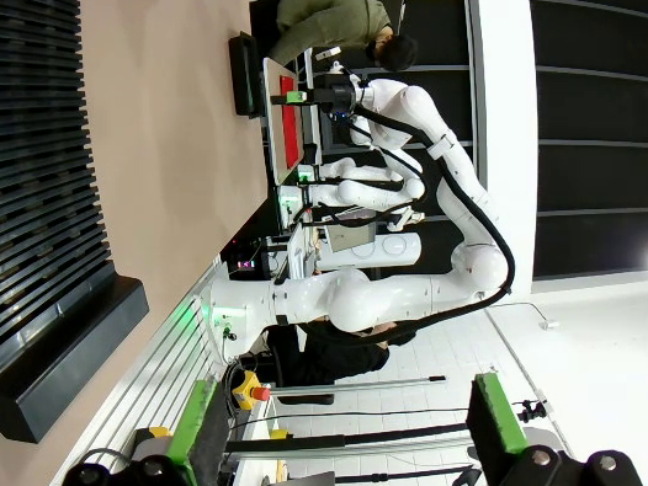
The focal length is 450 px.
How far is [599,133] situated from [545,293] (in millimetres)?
2186

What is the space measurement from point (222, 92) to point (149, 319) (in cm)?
49.8

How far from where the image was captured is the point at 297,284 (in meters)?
1.068

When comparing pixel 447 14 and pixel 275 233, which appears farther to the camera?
pixel 447 14

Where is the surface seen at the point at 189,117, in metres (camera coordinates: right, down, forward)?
(-0.197, -0.183, 0.615)

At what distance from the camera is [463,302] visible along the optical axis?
0.994 m

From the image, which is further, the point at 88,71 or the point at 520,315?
the point at 520,315

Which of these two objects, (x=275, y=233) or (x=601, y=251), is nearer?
(x=275, y=233)

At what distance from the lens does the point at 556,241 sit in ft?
17.130

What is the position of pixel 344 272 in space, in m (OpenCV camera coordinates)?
(0.048, 0.071, 1.069)

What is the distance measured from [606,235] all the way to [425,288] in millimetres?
5460

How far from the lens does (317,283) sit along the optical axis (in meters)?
1.064

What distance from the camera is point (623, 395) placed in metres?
3.274

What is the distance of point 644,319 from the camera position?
168.51 inches

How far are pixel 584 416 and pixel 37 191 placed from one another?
410.6cm

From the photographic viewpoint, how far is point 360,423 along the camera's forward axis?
3.529 m

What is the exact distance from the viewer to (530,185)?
4.768m
